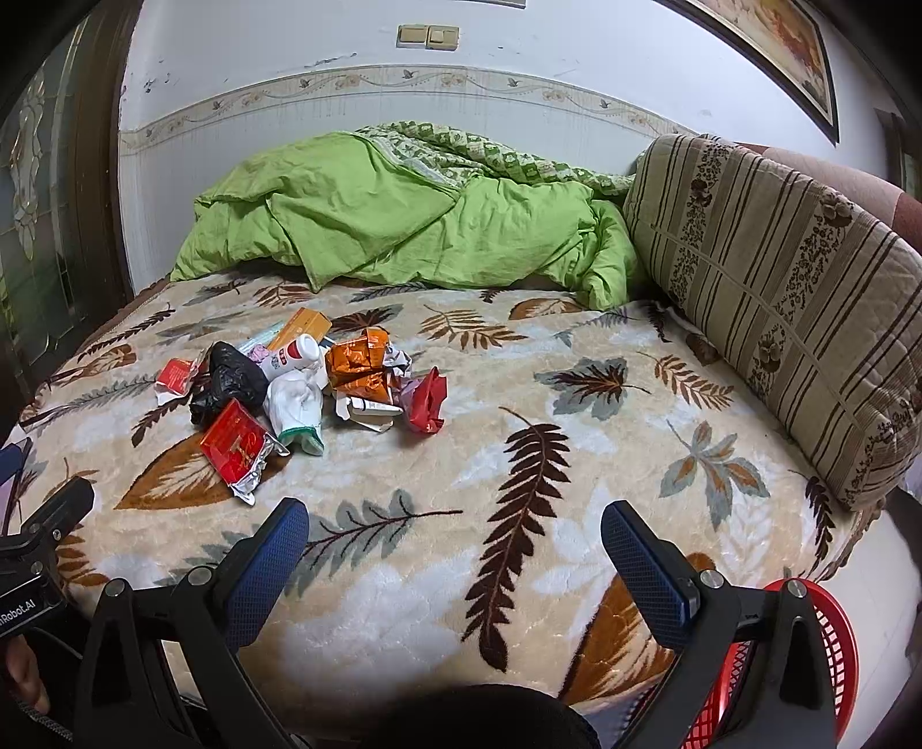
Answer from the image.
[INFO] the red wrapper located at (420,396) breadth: 38 millimetres
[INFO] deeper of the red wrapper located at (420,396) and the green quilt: the green quilt
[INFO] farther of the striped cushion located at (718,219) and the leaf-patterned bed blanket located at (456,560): the striped cushion
